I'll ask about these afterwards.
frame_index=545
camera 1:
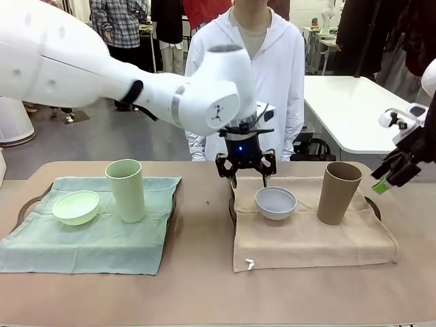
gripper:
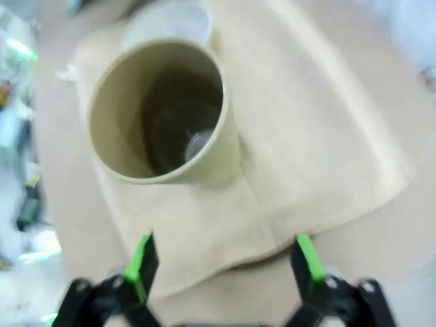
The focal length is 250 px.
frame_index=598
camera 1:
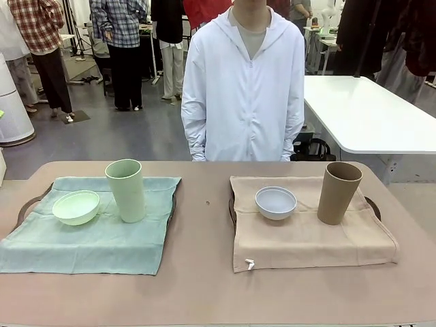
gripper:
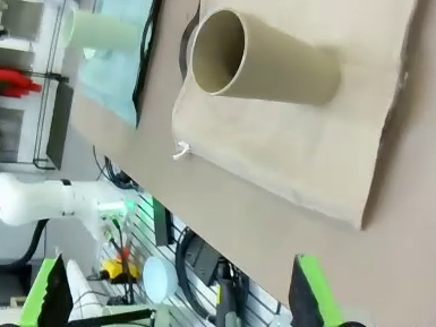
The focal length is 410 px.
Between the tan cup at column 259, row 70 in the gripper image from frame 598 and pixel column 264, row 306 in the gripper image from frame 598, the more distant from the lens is pixel column 264, row 306 in the gripper image from frame 598.
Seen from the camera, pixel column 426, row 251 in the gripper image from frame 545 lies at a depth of 8 in.
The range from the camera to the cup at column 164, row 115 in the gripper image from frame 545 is 8 in.
